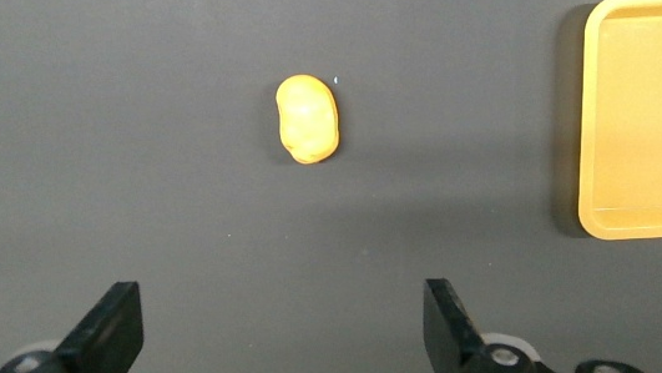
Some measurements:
> How far back from the lens is the potato at (307, 117)? (Unit: cm) Tell me briefly.
About 49.4 centimetres from the camera.
> Longest side of the potato at (307, 117) — how long? (Unit: cm) Tell me briefly.
About 9.6 centimetres, I think.
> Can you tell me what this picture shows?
A rounded yellow object and part of a yellow tray sit on a plain grey surface, with black gripper fingers at the bottom.
> Looking at the potato at (307, 117), how wide is it? (Unit: cm) Tell me briefly.
I'd estimate 6.1 centimetres.
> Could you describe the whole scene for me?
The view looks down on a mostly bare dark grey surface with a few tiny pale specks on it. A smooth, lumpy yellow object, a bit like a potato, lies above the middle, and part of a yellow tray shows on the right. Two black gripper fingers reach in from the bottom corners.
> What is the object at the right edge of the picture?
It looks like a shallow yellow tray with rounded corners, only partly in view.
